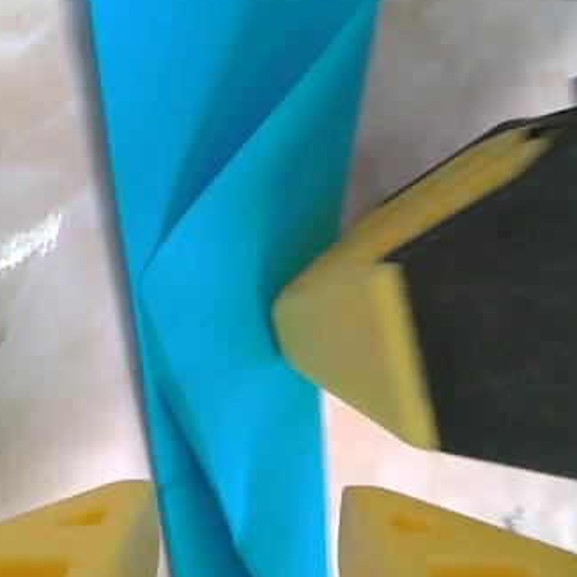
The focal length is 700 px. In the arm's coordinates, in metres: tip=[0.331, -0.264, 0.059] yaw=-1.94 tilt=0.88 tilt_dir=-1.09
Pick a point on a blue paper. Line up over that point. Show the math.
Blue paper: pixel (230, 87)
Spot straight below the gripper: (110, 481)
Gap right in the picture ≈ 0.024 m
Gap up in the picture ≈ 0.080 m
Picture right, in the arm's axes = (cos(yaw), sin(yaw)) = (cos(-1.94), sin(-1.94)) = (-0.361, -0.933)
Picture up, in the arm's axes = (-sin(yaw), cos(yaw)) = (0.933, -0.361)
Move = gap right × picture right + gap up × picture up = 0.024 × (-0.361, -0.933) + 0.080 × (0.933, -0.361) = (0.066, -0.051) m
Goal = tip + move = (0.331, -0.264) + (0.066, -0.051) = (0.397, -0.315) m
Length of the move = √(0.066² + (-0.051)²) = 0.083 m
Lined up already (within 0.02 m)? 0.083 ≥ 0.02, so no
